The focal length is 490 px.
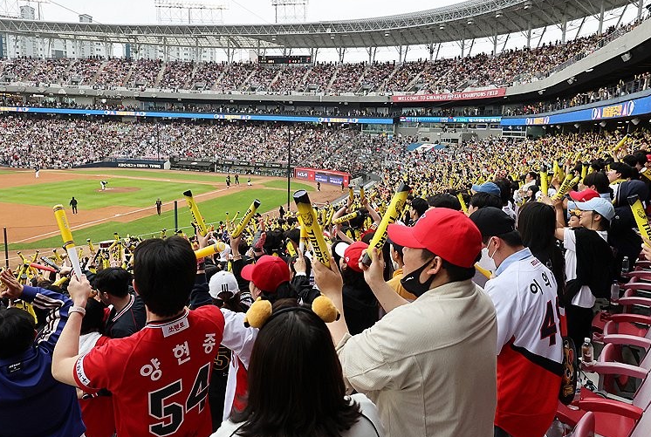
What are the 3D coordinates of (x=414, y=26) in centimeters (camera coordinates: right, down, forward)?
(939, -2016, 5001)

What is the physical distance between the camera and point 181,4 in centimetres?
7662

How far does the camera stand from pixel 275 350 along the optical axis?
1.64 metres

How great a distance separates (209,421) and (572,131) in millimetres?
38009

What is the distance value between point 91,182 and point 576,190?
39136 mm

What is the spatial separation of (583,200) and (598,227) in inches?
33.7

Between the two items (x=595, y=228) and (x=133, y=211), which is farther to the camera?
(x=133, y=211)

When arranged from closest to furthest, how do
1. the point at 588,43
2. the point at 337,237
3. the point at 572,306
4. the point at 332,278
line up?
the point at 332,278 → the point at 572,306 → the point at 337,237 → the point at 588,43

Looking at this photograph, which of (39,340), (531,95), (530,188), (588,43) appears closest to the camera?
(39,340)

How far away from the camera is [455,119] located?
49.1 meters

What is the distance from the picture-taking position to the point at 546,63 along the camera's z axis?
38467mm

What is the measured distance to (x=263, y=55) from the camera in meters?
68.5

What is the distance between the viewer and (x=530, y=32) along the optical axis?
1713 inches

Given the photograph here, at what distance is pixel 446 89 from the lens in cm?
4954

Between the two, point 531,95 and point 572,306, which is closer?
point 572,306

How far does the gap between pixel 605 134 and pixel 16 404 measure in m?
31.4

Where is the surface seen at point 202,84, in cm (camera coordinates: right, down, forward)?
(-1646, -1826, 6611)

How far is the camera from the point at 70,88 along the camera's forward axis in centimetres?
6649

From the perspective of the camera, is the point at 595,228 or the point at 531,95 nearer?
the point at 595,228

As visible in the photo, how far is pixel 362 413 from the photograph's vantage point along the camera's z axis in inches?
71.9

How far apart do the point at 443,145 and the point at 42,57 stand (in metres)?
66.1

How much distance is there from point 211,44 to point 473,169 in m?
55.7

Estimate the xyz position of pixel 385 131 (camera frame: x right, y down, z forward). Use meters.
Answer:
(6.73, -9.85, 54.35)
